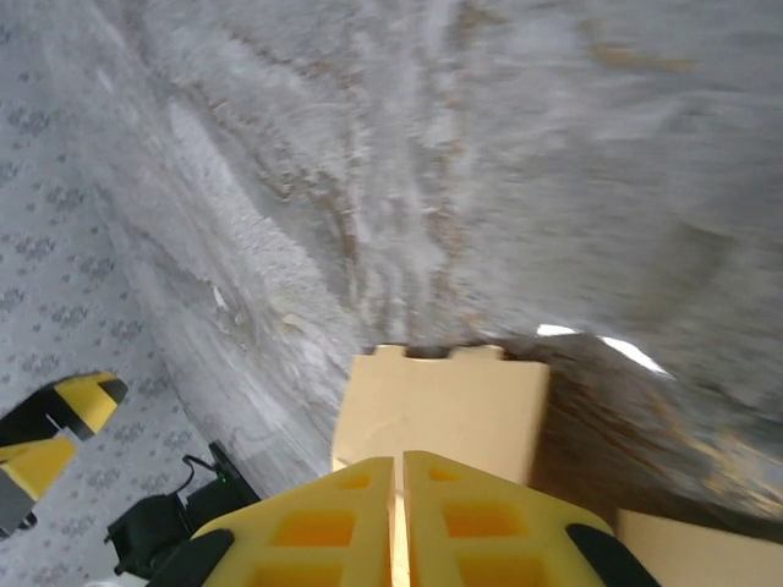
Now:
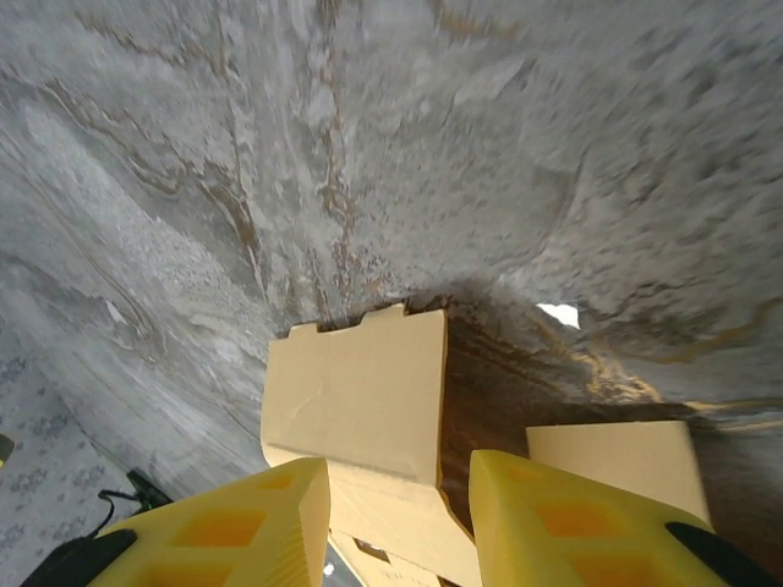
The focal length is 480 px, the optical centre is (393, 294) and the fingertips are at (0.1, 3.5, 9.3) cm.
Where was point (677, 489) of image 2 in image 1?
out of view
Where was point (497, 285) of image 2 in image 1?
[609, 346]
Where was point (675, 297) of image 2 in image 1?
out of view
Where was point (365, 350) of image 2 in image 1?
[451, 386]
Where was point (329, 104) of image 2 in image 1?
[449, 128]
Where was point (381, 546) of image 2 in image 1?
out of view
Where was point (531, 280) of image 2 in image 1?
[654, 349]
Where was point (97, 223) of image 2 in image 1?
[215, 214]
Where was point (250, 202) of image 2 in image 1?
[355, 216]
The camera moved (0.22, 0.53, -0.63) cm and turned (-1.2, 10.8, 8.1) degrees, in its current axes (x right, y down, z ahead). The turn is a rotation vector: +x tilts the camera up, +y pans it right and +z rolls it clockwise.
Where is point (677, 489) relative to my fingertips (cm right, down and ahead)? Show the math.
Match in image 1: out of view, so can't triangulate
Estimated depth: about 9.2 cm
Right of the camera = (x - centre x) * depth / focal length = (677 - 393) * 9.2 / 480 = 5.4 cm
Down from the camera = (y - centre y) * depth / focal length = (489 - 294) * 9.2 / 480 = 3.7 cm
Offset = (right, down, depth) - fingertips = (5.4, 3.7, 9.2) - (0.1, 3.5, 9.3) = (5.3, 0.2, -0.1) cm
Would the fingertips close on that exact spot? no
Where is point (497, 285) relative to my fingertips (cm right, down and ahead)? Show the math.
Match in image 1: (609, 346)
Lens distortion: small
With the camera's turn undone = (609, 346) rotated by (1.2, -10.8, -8.1) degrees = (512, 310)
Parallax in y = 310 - 285 = 25 px
Pixels from centre = 310 - 294 = 16 px
Depth = (focal length * move down - pixels from centre * move ahead) / parallax = (480 * 0.53 - 16 * (-0.63)) / 25 = (254.4 - (-10.08)) / 25 = 264.48 / 25 = 10.6 cm
Right of the camera = (x - centre x) * depth / focal length = (497 - 393) * 10.6 / 480 = 2.3 cm
Down from the camera = (y - centre y) * depth / focal length = (285 - 294) * 10.6 / 480 = -0.2 cm
Offset = (right, down, depth) - fingertips = (2.3, -0.2, 10.6) - (0.1, 3.5, 9.3) = (2.2, -3.7, 1.3) cm
Would the fingertips close on that exact spot? no
